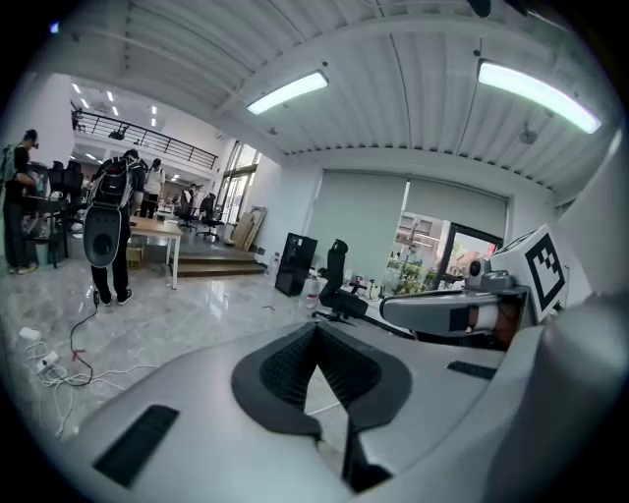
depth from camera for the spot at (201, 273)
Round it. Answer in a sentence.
The spot at (201, 273) is at a depth of 2.1 m.
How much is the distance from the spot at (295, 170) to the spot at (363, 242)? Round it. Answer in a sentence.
In the real scene, the spot at (295, 170) and the spot at (363, 242) are separated by 2.4 m, point to point.
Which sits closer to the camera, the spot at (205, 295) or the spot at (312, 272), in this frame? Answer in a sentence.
Of the spot at (205, 295) and the spot at (312, 272), the one in front from the camera's view is the spot at (205, 295).
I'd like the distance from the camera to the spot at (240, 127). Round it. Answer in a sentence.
The estimated depth of the spot at (240, 127) from the camera is 2.3 m.
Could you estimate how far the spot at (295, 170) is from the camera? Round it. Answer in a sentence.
Relative to the camera, the spot at (295, 170) sits at a depth of 3.3 m.
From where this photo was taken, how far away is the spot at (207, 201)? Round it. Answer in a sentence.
From the look of it, the spot at (207, 201) is 3.4 m from the camera.
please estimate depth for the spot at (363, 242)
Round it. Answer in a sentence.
Measured from the camera, the spot at (363, 242) is 2.6 m away.
